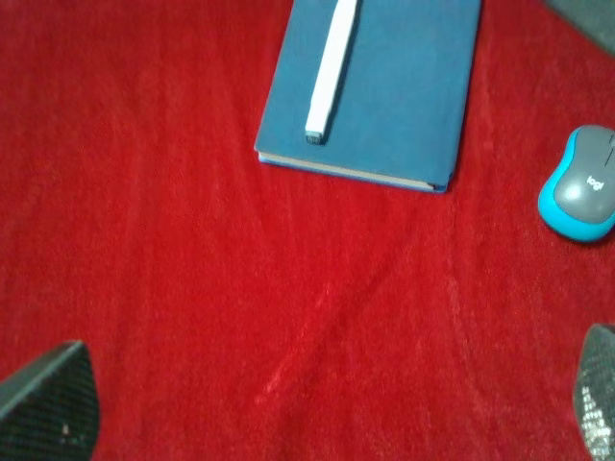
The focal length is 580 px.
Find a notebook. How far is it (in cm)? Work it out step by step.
Pixel: (398, 114)
Edges: (276, 67), (466, 97)
Apparent size = √((466 − 276)² + (97 − 67)²) = 192 px
Real size ≈ 15.8 cm
Distance = focal length × real size / apparent size = 580 × 15.8 / 192 = 47.7 cm
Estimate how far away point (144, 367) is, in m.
0.425
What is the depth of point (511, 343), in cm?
41.6
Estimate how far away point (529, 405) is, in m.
0.401
